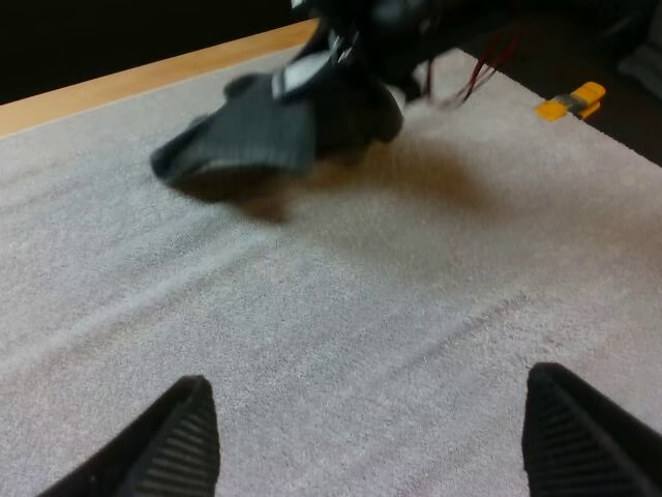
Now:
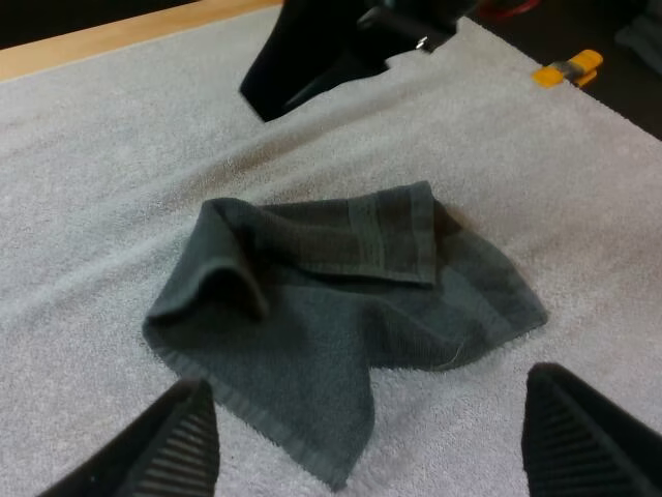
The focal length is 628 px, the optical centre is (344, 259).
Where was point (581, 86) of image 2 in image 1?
[585, 118]
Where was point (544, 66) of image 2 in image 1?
[547, 100]
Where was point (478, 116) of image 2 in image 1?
[483, 151]
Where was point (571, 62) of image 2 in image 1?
[574, 95]
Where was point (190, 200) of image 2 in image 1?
[203, 241]
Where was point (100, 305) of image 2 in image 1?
[116, 349]
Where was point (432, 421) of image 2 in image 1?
[447, 459]
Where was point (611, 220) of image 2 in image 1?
[620, 250]
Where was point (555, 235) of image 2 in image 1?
[564, 267]
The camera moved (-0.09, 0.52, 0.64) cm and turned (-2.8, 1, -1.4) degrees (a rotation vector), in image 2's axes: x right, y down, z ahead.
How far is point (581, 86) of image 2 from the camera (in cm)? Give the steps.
Same point in image 1: (585, 118)
Lens distortion: small
Without the rotation = (585, 118) rotated by (2.8, -1, 1.4) degrees = (579, 92)
Shift in y = 92 − 86 = 6 px, too small to triangulate
Depth by eye ≈ 76.4 cm
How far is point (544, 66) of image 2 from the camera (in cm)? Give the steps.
Same point in image 1: (547, 100)
Lens distortion: small
Without the rotation = (547, 100) rotated by (2.8, -1, 1.4) degrees = (542, 73)
Shift in y = 73 − 66 = 7 px, too small to triangulate
Depth by eye ≈ 74.4 cm
